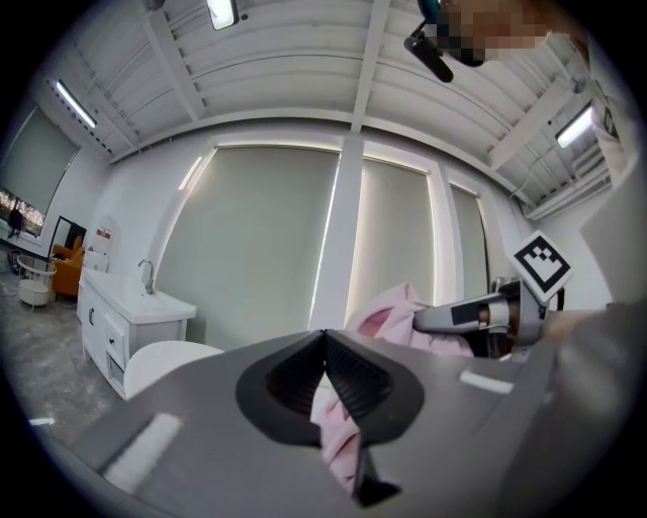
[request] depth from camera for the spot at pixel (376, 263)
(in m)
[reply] 1.13 m.
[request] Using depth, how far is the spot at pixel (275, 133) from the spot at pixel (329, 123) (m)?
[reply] 0.56 m.
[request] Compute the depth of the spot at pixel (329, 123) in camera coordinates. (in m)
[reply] 1.28 m.
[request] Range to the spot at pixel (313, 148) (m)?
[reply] 1.38 m.
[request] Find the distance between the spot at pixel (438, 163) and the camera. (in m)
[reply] 1.24 m.
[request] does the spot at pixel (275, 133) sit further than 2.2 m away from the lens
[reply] Nope.
